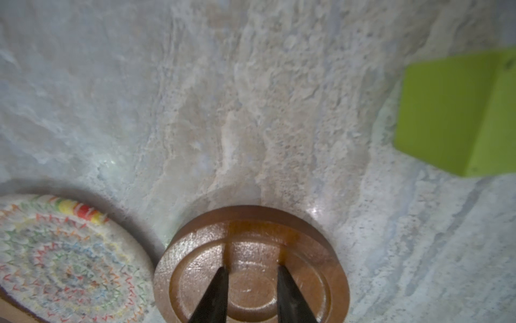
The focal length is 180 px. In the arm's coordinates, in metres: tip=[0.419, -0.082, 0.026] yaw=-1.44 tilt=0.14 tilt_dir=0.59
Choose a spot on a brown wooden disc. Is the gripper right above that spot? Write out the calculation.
Brown wooden disc: pixel (246, 238)
Going straight down, the gripper lands at: (251, 272)
Offset right in the picture: about -0.003 m
Offset up in the picture: about 0.022 m
Picture right, in the arm's axes = (cos(yaw), sin(yaw)) = (cos(-1.44), sin(-1.44)) = (0.130, -0.991)
Picture up, in the arm's axes = (-sin(yaw), cos(yaw)) = (0.991, 0.130)
Move = offset right * picture right + offset up * picture up = -0.003 * (0.130, -0.991) + 0.022 * (0.991, 0.130) = (0.021, 0.006) m
Target = tip + move = (0.419, -0.082) + (0.021, 0.006) = (0.440, -0.076) m
Length of the move = sqrt(0.021^2 + 0.006^2) = 0.022 m
Lined up (within 0.02 m)? 0.022 >= 0.02, so no
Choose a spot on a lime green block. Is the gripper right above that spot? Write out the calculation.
Lime green block: pixel (455, 130)
Going straight down, the gripper lands at: (251, 272)
Offset right in the picture: about 0.058 m
Offset up in the picture: about 0.073 m
Picture right, in the arm's axes = (cos(yaw), sin(yaw)) = (cos(-1.44), sin(-1.44)) = (0.130, -0.991)
Picture up, in the arm's axes = (-sin(yaw), cos(yaw)) = (0.991, 0.130)
Move = offset right * picture right + offset up * picture up = 0.058 * (0.130, -0.991) + 0.073 * (0.991, 0.130) = (0.080, -0.048) m
Target = tip + move = (0.419, -0.082) + (0.080, -0.048) = (0.499, -0.130) m
Length of the move = sqrt(0.080^2 + (-0.048)^2) = 0.093 m
Lined up (within 0.02 m)? 0.093 >= 0.02, so no
